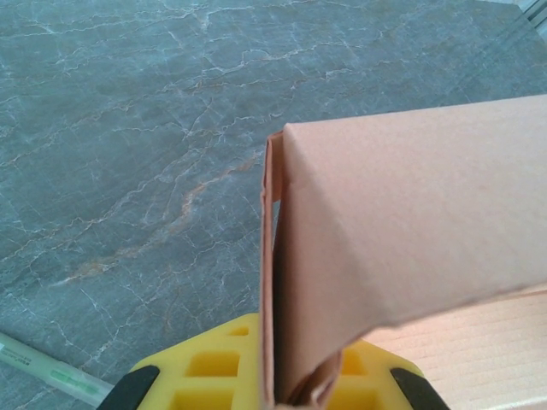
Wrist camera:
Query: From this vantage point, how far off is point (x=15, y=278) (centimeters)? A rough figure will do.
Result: 20 cm.
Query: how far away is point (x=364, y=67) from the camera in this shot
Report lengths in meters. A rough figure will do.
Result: 0.39 m.
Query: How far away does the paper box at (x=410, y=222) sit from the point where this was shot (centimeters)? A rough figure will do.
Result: 6 cm.
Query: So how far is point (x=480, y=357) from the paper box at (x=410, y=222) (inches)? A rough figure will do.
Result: 5 in.
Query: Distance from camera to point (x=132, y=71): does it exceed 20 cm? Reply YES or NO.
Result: YES.
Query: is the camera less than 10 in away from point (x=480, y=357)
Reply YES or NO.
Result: YES.
